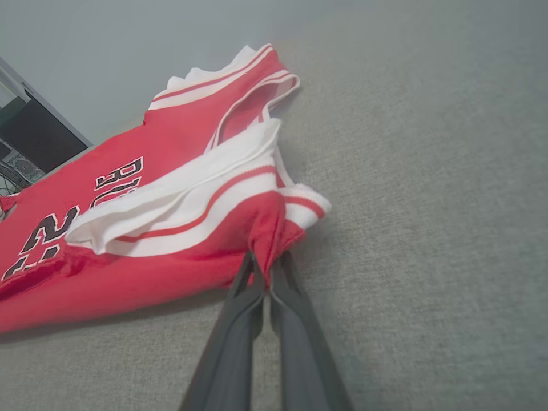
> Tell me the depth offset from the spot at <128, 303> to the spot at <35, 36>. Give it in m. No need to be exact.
0.51 metres.
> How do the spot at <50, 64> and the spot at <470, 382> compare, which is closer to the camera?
The spot at <470, 382>.
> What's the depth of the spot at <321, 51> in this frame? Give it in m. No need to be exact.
0.24 metres.
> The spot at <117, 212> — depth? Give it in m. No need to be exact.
0.14 metres.
